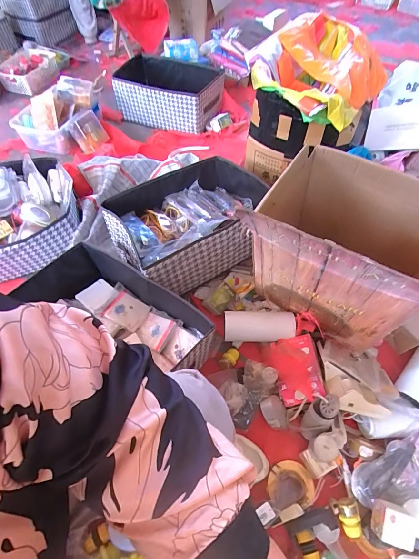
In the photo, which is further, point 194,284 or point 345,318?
point 194,284

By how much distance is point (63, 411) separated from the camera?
185mm

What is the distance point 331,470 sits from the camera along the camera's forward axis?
0.674 meters

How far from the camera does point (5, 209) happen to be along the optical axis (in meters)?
0.889

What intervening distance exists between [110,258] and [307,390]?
1.850ft

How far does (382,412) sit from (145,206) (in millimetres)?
813

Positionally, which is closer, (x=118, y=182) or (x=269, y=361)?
(x=269, y=361)

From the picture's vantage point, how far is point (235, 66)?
157.3cm

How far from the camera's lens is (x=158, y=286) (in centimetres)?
73.1

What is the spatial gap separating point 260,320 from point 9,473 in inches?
25.72

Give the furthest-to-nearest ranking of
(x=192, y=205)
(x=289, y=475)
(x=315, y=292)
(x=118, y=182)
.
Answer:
(x=118, y=182)
(x=192, y=205)
(x=289, y=475)
(x=315, y=292)

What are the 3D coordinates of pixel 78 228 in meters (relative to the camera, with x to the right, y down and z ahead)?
(-0.393, -0.154, 0.930)

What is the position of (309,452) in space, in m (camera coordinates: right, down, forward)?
(0.215, 0.371, 0.663)

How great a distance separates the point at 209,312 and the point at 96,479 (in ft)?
2.139

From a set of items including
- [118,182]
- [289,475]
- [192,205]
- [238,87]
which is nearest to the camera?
[289,475]

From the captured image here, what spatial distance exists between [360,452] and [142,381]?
638mm

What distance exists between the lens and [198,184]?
100.1cm

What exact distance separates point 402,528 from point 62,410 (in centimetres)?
68.2

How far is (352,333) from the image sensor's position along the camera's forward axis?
2.209 ft

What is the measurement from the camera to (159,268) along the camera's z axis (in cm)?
72.1

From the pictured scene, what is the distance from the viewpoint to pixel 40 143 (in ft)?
4.397

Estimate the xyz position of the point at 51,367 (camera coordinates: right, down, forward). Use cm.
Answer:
(-9.3, 5.2, 18.2)

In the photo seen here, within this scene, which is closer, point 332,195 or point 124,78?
point 332,195
